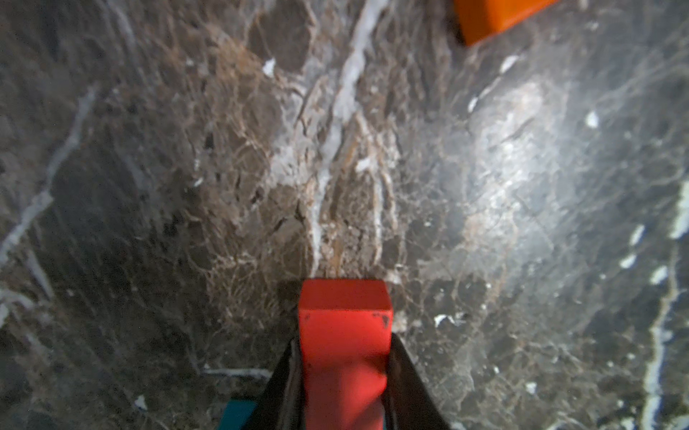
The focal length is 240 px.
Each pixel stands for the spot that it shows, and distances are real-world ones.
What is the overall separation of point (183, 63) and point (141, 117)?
0.021 m

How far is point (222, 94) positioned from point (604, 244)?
129 millimetres

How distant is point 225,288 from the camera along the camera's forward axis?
9.1cm

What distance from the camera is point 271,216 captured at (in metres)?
0.081

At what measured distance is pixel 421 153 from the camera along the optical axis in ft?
0.238

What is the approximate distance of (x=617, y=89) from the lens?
65 mm

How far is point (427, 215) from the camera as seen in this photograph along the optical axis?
0.079 m

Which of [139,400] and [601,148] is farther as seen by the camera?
[139,400]

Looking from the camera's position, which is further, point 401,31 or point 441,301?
point 441,301

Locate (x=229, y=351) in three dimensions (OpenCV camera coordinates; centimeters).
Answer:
(-4.6, 5.6, 10.1)

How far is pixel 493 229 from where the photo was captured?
8.0cm

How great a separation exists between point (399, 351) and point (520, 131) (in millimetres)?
74

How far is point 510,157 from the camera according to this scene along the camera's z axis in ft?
0.237

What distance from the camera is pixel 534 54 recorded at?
0.208ft

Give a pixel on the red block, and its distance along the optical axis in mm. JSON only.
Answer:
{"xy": [345, 324], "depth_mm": 75}

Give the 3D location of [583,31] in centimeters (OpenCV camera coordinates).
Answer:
(6.3, -4.2, 6.1)

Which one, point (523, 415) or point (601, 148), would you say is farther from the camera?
point (523, 415)

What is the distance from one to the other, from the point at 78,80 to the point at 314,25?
0.230ft
